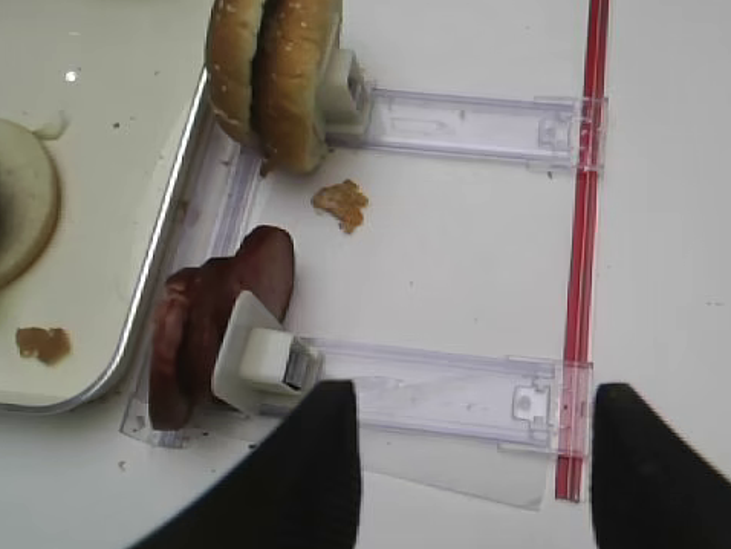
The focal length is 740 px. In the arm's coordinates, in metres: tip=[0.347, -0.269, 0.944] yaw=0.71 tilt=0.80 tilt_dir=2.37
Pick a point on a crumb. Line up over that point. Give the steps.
Crumb: at (341, 199)
Where the gripper would land: (512, 515)
Error right in the picture ≈ -0.078 m
Error up in the picture ≈ 0.138 m
Picture right, in the arm's axes = (cos(yaw), sin(yaw)) = (cos(0.71), sin(0.71)) = (0.758, 0.652)
Picture up, in the arm's axes = (-sin(yaw), cos(yaw)) = (-0.652, 0.758)
Move = error right · picture right + error up · picture up = -0.078 · (0.758, 0.652) + 0.138 · (-0.652, 0.758) = (-0.149, 0.054) m
Goal = tip + move = (0.347, -0.269) + (-0.149, 0.054) = (0.198, -0.215) m
Distance to move = √((-0.149)² + 0.054²) = 0.158 m
Lined up already (within 0.02 m)? 0.158 ≥ 0.02, so no
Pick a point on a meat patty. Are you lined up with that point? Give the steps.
Meat patty: at (191, 317)
Where the gripper would land: (512, 515)
Error right in the picture ≈ -0.114 m
Error up in the picture ≈ 0.064 m
Picture right, in the arm's axes = (cos(yaw), sin(yaw)) = (cos(0.71), sin(0.71)) = (0.758, 0.652)
Picture up, in the arm's axes = (-sin(yaw), cos(yaw)) = (-0.652, 0.758)
Move = error right · picture right + error up · picture up = -0.114 · (0.758, 0.652) + 0.064 · (-0.652, 0.758) = (-0.128, -0.026) m
Goal = tip + move = (0.347, -0.269) + (-0.128, -0.026) = (0.219, -0.295) m
Distance to move = √((-0.128)² + (-0.026)²) = 0.131 m
Lined up (within 0.02 m)? 0.131 ≥ 0.02, so no
